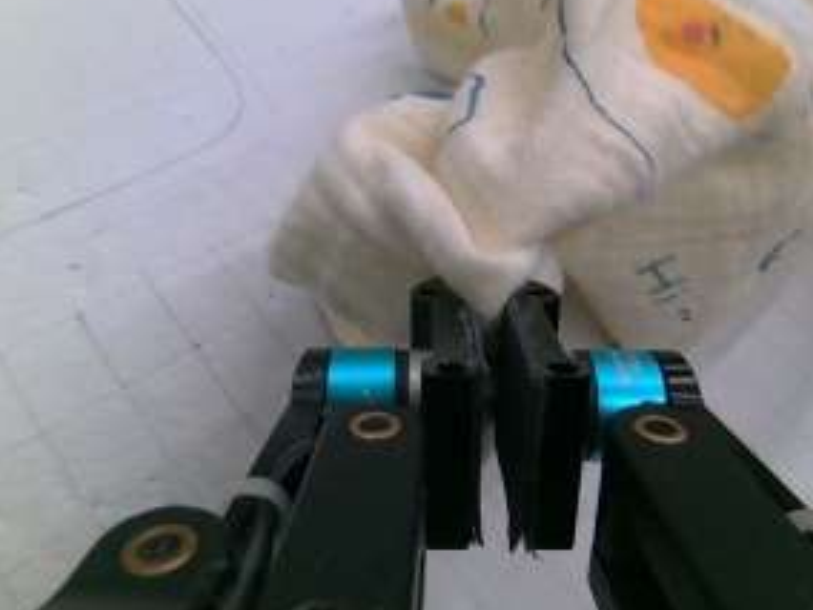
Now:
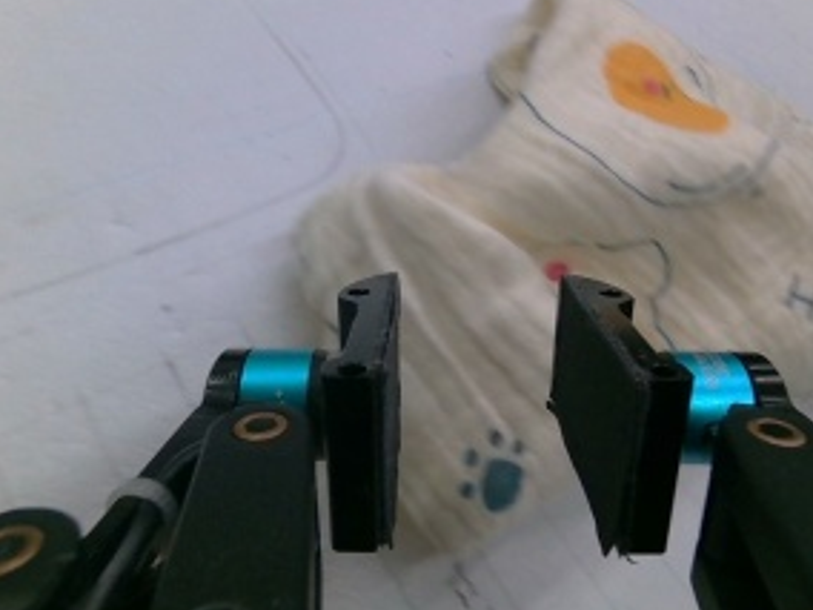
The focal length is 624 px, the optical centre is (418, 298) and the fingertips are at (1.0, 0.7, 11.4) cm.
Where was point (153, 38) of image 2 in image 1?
[46, 9]
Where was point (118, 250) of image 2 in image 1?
[23, 216]
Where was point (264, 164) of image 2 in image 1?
[164, 127]
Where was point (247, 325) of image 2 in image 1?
[153, 277]
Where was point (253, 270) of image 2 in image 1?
[157, 227]
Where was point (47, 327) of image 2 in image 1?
out of view
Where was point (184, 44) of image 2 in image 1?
[78, 13]
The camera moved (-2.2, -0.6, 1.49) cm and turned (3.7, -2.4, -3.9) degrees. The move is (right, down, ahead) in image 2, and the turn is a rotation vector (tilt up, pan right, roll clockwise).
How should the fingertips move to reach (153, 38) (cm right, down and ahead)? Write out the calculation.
In image 1: (46, 9)
Lens distortion: small
Corrected for the turn = (46, 9) rotated by (-3.7, 2.4, 3.9) degrees = (108, 40)
Parallax in x = 108 − 153 = -45 px
Pixels from centre = 108 − 418 = -310 px
Depth = (focal length × move right − pixels from centre × move ahead) ÷ parallax = (624 × (-2.2) − (-310) × 1.49) ÷ (-45) = (-1372.8 − (-461.9)) ÷ (-45) = -910.9 ÷ (-45) = 20.2 cm
Right of the camera = (x − centre x) × depth ÷ focal length = (153 − 418) × 20.2 ÷ 624 = -8.6 cm
Down from the camera = (y − centre y) × depth ÷ focal length = (38 − 298) × 20.2 ÷ 624 = -8.4 cm
Offset = (right, down, depth) − fingertips = (-8.6, -8.4, 20.2) − (1.0, 0.7, 11.4) = (-9.6, -9.1, 8.8) cm
Between the fingers? no
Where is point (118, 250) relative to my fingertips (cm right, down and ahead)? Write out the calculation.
In image 1: (23, 216)
Lens distortion: small
Corrected for the turn = (23, 216) rotated by (-3.7, 2.4, 3.9) degrees = (66, 233)
Parallax in x = 66 − 118 = -52 px
Pixels from centre = 66 − 418 = -352 px
Depth = (focal length × move right − pixels from centre × move ahead) ÷ parallax = (624 × (-2.2) − (-352) × 1.49) ÷ (-52) = (-1372.8 − (-524.48)) ÷ (-52) = -848.32 ÷ (-52) = 16.3 cm
Right of the camera = (x − centre x) × depth ÷ focal length = (118 − 418) × 16.3 ÷ 624 = -7.8 cm
Down from the camera = (y − centre y) × depth ÷ focal length = (250 − 298) × 16.3 ÷ 624 = -1.3 cm
Offset = (right, down, depth) − fingertips = (-7.8, -1.3, 16.3) − (1.0, 0.7, 11.4) = (-8.8, -2.0, 4.9) cm
Between the fingers? no
